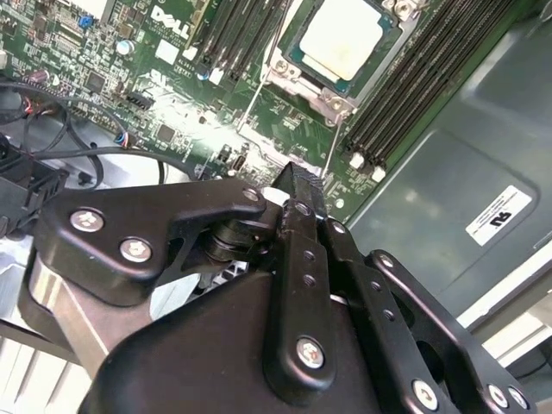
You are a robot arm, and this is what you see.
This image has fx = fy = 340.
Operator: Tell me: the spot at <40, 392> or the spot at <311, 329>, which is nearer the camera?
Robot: That's the spot at <311, 329>.
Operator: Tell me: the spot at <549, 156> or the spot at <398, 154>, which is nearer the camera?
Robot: That's the spot at <549, 156>.
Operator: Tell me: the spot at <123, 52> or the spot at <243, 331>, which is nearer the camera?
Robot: That's the spot at <243, 331>.
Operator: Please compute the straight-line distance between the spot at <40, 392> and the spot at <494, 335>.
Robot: About 54.5 cm apart.
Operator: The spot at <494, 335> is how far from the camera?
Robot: 14.4 cm or so.
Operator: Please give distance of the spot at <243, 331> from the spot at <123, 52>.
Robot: It's about 22.5 cm.
